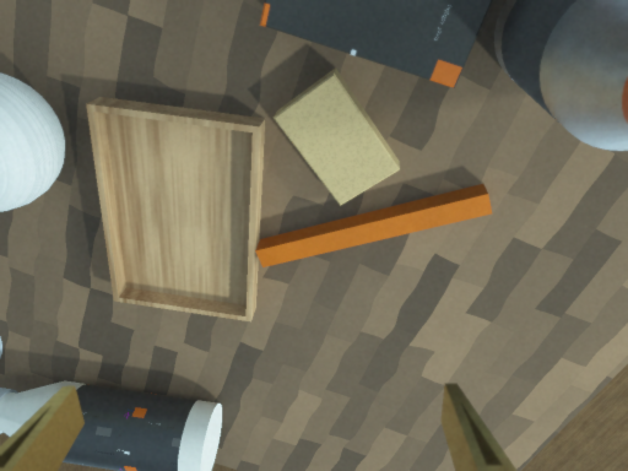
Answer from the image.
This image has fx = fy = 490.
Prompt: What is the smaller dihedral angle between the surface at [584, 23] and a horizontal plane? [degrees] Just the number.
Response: 63

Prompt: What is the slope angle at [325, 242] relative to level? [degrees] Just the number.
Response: 0

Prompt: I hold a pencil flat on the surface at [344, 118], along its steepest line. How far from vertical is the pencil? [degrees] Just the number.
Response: 90

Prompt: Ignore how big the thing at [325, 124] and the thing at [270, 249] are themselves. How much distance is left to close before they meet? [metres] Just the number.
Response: 0.014

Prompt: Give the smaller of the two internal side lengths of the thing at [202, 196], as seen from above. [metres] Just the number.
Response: 0.079

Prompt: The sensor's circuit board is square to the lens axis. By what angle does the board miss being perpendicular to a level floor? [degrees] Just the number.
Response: 59

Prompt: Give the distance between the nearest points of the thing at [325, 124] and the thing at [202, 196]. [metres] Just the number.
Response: 0.008

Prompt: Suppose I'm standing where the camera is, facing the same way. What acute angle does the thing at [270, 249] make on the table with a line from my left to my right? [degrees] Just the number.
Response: 19

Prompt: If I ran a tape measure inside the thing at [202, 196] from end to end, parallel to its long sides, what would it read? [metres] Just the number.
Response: 0.115

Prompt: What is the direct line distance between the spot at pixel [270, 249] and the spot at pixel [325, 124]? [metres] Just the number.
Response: 0.078

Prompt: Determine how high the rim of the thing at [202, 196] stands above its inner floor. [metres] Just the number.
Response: 0.011

